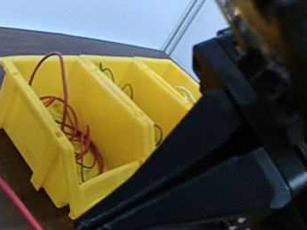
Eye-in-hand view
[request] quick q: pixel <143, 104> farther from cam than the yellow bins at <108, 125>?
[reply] yes
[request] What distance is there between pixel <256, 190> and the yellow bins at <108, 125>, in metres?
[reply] Somewhere around 0.281 metres.
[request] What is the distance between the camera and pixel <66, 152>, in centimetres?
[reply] Somewhere near 24.1 centimetres.
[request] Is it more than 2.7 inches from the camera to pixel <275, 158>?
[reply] yes
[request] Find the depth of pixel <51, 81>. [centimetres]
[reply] I'd estimate 36.7 centimetres.
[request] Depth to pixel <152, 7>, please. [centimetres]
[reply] Its depth is about 79.5 centimetres.
